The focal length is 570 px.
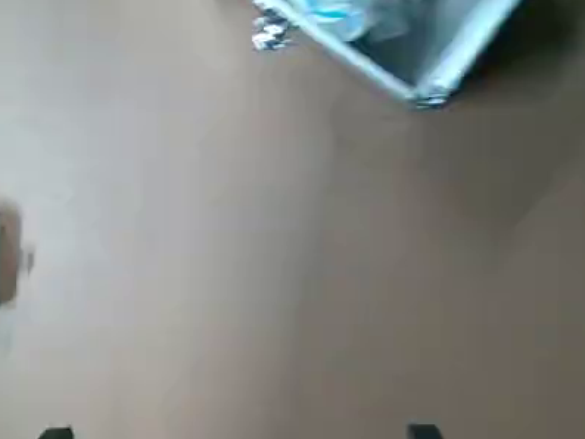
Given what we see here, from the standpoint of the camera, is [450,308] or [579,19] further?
[450,308]

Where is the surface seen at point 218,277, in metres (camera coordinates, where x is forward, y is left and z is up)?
(0.547, 0.071, -0.056)

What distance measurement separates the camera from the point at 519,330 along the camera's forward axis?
0.515 metres

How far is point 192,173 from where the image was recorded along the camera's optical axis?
53.3 cm

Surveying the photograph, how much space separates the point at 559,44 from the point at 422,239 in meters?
0.194

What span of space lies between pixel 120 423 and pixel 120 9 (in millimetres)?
413

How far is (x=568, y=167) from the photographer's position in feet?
1.595

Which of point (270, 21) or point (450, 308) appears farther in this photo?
point (450, 308)

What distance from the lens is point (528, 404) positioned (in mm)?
525

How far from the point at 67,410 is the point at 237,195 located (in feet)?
0.994

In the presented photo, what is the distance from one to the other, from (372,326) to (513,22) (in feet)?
0.946

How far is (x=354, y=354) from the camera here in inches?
21.28

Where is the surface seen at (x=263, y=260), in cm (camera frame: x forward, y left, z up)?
(53.8, 2.8, -3.8)

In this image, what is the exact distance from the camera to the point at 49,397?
23.48 inches

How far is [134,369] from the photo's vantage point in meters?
0.576

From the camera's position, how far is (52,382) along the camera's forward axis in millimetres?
593

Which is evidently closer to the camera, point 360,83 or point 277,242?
point 360,83

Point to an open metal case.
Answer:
(373, 55)
